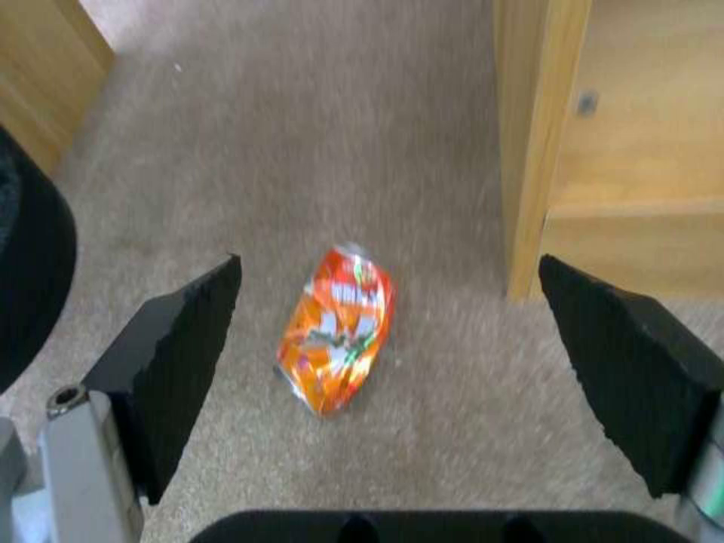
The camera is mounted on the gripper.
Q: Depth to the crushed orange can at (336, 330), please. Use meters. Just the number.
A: 0.310
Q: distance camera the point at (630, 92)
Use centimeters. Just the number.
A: 28.7
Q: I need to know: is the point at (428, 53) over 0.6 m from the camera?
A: no
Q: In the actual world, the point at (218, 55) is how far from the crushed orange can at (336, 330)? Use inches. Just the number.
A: 19.2
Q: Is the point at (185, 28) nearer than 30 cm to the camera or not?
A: no
